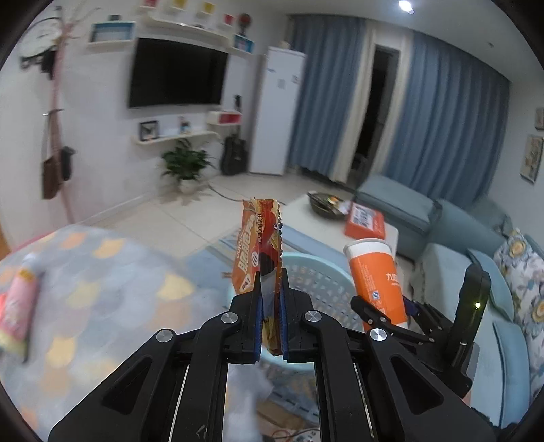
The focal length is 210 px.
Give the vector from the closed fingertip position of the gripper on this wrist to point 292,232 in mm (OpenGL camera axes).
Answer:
(103, -1, -894)

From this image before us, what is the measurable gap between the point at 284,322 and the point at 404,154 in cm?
280.0

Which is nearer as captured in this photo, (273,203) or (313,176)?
(273,203)

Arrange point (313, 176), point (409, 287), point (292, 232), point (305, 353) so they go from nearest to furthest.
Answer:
point (305, 353)
point (292, 232)
point (409, 287)
point (313, 176)

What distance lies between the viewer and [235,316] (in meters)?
0.078

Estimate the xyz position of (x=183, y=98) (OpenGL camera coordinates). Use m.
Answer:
(-0.854, 1.212, -1.606)

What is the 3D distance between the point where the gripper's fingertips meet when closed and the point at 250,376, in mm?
166

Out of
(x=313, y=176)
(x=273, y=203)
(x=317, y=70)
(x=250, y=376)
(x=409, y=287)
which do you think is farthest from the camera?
(x=313, y=176)

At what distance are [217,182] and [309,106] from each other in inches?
63.96

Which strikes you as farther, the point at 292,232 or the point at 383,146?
the point at 383,146

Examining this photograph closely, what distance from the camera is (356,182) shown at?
3.021m

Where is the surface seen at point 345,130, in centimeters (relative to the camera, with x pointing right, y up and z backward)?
(95.0, 121.6, -237.2)

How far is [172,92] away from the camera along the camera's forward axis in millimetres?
1473

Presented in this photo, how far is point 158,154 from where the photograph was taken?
1729mm

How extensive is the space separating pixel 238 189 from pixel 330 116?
1.545 meters

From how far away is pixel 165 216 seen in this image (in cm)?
166.6

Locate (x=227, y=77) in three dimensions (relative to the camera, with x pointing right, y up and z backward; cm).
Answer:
(-52.2, 171.4, -195.7)

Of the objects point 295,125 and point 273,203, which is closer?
point 273,203

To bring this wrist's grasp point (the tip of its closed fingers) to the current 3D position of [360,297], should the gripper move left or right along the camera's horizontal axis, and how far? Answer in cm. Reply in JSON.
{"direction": "right", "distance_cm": 9.4}

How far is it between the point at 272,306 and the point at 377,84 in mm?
3153

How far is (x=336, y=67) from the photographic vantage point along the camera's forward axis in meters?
2.043

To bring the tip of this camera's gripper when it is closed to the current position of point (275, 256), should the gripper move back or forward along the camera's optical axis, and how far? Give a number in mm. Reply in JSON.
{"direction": "back", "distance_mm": 21}

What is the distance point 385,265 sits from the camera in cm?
20.3

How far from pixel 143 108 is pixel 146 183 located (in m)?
0.731

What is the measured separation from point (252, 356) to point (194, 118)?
233.4 centimetres

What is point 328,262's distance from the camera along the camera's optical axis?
463 millimetres

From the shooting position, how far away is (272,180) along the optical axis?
2.735m
